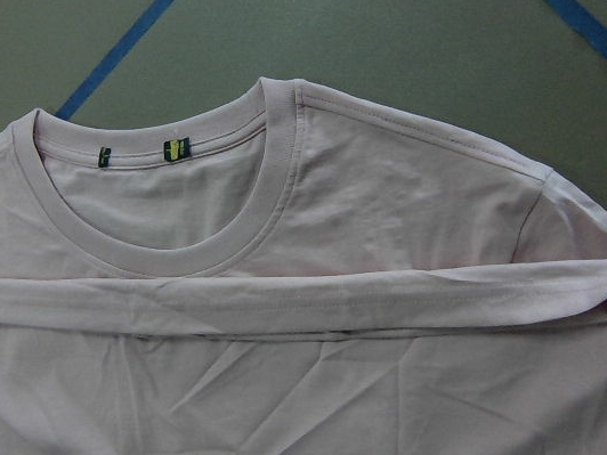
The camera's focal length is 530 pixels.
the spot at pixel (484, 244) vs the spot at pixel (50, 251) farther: The spot at pixel (50, 251)
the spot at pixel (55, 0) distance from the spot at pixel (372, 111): 0.219 m
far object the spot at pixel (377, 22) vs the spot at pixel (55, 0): The spot at pixel (55, 0)
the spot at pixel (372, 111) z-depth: 0.277 m
